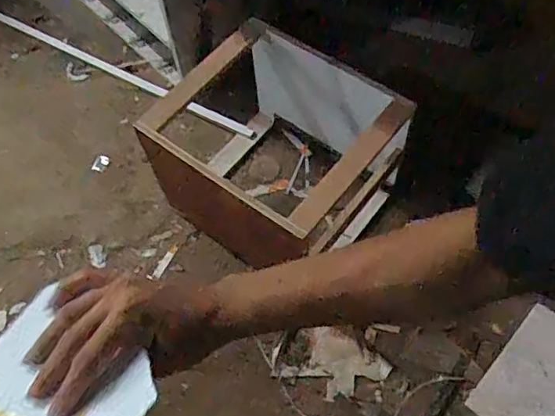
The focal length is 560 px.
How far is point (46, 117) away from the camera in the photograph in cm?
178.4

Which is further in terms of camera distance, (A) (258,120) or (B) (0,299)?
(A) (258,120)

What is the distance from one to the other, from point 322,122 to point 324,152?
11.7cm

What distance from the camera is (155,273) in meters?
1.38

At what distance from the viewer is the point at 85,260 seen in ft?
4.71

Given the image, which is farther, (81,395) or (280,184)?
(280,184)

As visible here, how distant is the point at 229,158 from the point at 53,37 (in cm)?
74.5

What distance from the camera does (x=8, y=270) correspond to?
144.1 cm

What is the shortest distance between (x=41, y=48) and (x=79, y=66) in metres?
0.13

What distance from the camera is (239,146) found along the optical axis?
1.54 m

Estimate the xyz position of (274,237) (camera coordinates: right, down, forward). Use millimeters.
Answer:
(-7, 71, 1351)

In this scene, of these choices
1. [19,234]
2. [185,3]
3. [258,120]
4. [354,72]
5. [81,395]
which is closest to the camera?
[81,395]

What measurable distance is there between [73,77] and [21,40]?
210 mm

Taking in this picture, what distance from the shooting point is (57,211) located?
149.4 cm

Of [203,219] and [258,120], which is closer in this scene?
[203,219]

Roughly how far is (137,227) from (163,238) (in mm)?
85

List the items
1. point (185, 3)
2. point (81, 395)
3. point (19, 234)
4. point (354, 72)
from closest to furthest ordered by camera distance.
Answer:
point (81, 395)
point (354, 72)
point (185, 3)
point (19, 234)

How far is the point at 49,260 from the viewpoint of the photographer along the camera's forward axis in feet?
4.74

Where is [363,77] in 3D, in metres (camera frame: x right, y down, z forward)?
(0.186, -0.281, 1.207)

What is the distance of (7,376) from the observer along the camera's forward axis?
1.349ft

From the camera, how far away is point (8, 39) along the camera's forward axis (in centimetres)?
178.6

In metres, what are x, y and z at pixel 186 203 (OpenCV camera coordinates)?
(-0.230, -0.011, 1.420)

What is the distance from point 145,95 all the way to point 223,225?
56.0cm
